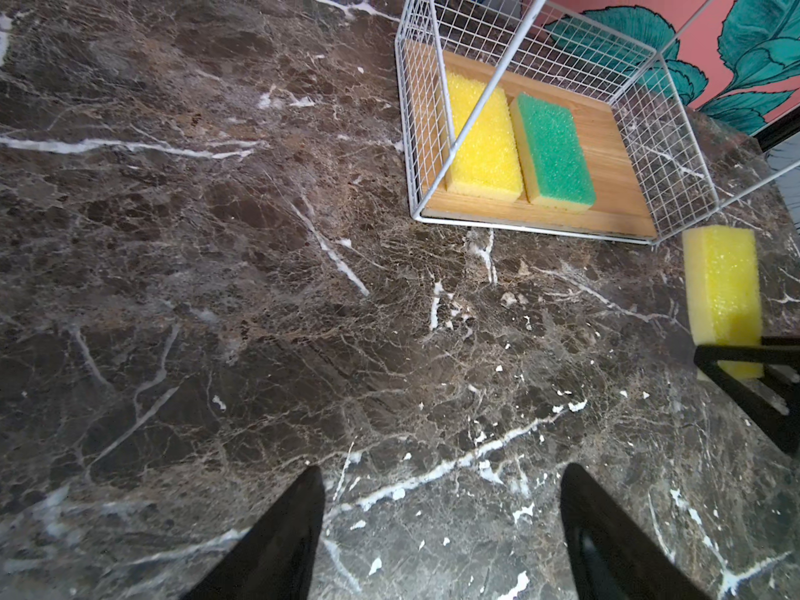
**Question:** Would it be a mistake to describe the shelved green sponge at (557, 180) as being to the left of the soft yellow foam sponge at (717, 248) in this photo?
**Answer:** No

**Question:** Reading this image like a line of English text, which would you reach first, the shelved green sponge at (557, 180) or the soft yellow foam sponge at (717, 248)?
**Answer:** The shelved green sponge

